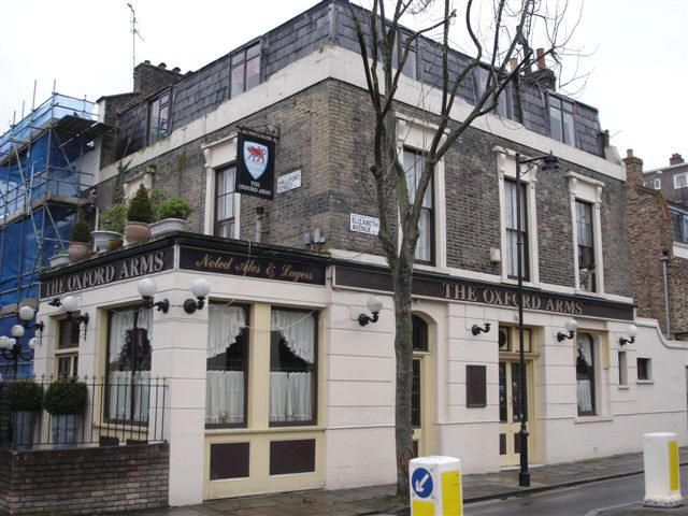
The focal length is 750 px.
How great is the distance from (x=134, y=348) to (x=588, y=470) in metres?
10.5

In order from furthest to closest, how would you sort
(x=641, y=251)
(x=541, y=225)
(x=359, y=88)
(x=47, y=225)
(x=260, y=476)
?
(x=641, y=251) > (x=47, y=225) > (x=541, y=225) > (x=359, y=88) > (x=260, y=476)

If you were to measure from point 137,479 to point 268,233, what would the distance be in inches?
234

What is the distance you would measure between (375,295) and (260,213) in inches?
121

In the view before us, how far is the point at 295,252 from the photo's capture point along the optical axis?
13.8 m

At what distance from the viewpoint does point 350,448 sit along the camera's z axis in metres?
14.1

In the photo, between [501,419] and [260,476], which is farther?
[501,419]

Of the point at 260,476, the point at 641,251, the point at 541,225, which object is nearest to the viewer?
the point at 260,476

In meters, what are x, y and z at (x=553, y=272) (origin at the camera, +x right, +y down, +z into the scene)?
(5.38, 0.37, 19.36)

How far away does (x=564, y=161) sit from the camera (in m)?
20.5

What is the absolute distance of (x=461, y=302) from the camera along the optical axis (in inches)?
654

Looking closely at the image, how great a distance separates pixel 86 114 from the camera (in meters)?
22.7

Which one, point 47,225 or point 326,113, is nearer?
point 326,113

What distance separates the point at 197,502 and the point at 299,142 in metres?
7.24

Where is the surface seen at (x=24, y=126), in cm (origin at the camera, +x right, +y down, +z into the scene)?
(-1040, -428, 2448)

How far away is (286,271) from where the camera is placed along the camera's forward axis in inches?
547

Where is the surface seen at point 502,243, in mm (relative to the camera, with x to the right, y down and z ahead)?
(3799, -348, 18031)

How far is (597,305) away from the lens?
20375 millimetres

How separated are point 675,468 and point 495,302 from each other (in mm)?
6740

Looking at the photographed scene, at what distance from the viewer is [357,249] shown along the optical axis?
14.8 meters

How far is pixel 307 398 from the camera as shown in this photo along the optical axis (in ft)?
46.5

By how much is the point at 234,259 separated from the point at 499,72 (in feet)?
18.4

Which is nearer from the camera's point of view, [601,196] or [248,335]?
[248,335]
